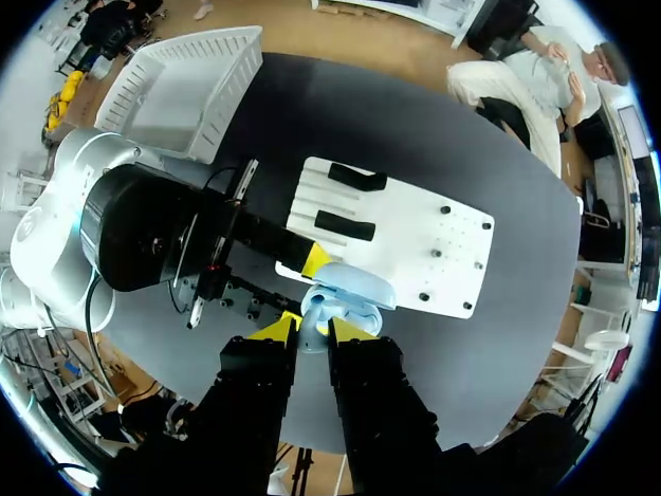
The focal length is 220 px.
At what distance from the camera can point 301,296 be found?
11.30 inches

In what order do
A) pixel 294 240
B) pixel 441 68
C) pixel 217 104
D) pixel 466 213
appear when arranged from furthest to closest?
pixel 441 68, pixel 466 213, pixel 217 104, pixel 294 240

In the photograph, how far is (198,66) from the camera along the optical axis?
0.27 metres

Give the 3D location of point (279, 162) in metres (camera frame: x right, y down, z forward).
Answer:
(-0.068, -0.116, 0.282)

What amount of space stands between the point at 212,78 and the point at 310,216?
1.066 ft

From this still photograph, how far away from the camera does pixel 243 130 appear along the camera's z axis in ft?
0.92

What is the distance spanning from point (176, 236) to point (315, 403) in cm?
32.0

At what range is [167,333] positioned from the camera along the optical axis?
0.29 meters

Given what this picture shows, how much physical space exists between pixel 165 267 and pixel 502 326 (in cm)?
46.3

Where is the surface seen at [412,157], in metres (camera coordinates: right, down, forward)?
(0.117, -0.127, 0.282)

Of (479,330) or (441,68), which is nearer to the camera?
(479,330)

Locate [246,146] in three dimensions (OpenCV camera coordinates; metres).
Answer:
(-0.118, -0.145, 0.281)

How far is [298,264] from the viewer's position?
0.427ft

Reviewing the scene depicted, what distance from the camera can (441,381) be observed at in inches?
11.51

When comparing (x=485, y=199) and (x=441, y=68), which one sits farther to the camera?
(x=441, y=68)

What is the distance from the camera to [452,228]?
27.9 centimetres

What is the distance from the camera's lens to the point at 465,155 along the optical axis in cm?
28.2

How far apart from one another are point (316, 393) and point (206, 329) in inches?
7.70

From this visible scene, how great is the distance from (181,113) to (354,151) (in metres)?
0.32

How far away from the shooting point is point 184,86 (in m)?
0.27

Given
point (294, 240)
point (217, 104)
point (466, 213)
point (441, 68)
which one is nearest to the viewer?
point (294, 240)

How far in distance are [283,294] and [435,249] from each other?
0.21m

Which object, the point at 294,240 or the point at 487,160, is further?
the point at 487,160
